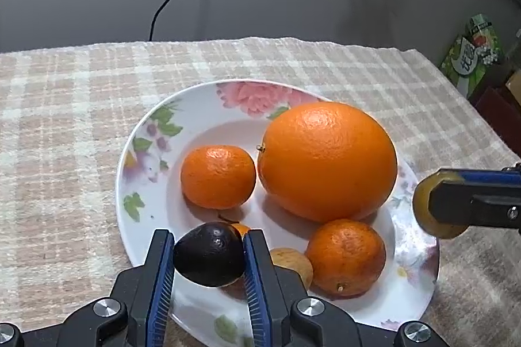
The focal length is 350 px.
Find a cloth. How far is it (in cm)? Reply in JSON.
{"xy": [0, 150], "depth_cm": 18.9}
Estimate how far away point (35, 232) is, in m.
0.161
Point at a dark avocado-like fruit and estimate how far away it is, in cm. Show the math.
Location: (210, 251)
Edge pixels: (208, 222), (208, 286)
Size in the image = 286 - 222 = 64 px
Physical size ≈ 2.1 cm
Depth = focal length · physical size / size in the image = 350 · 2.1 / 64 = 11.5 cm
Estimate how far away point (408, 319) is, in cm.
13.1
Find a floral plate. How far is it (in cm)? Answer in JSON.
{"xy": [217, 111], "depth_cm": 21.4}
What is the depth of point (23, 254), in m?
0.151
